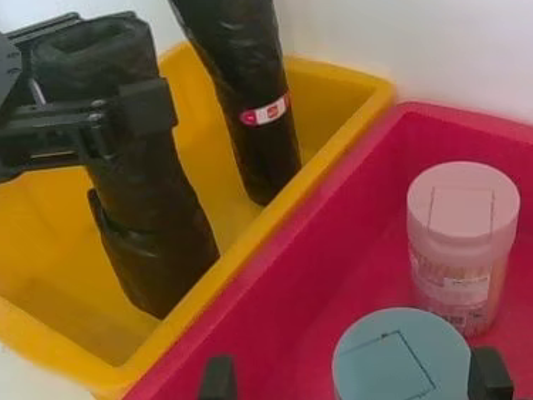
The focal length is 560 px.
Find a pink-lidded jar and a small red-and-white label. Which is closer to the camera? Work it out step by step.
Pink-lidded jar: at (459, 245), depth ≈ 23.8 cm
Small red-and-white label: at (265, 116), depth ≈ 32.8 cm
Comparison: 23.8 < 32.8
Closer to the camera: pink-lidded jar
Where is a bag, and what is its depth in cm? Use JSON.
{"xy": [145, 217], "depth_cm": 25.7}
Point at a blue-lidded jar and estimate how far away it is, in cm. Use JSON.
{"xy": [400, 379], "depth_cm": 19.0}
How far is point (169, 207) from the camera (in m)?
0.26
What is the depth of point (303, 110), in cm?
39.3
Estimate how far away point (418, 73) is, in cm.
33.7
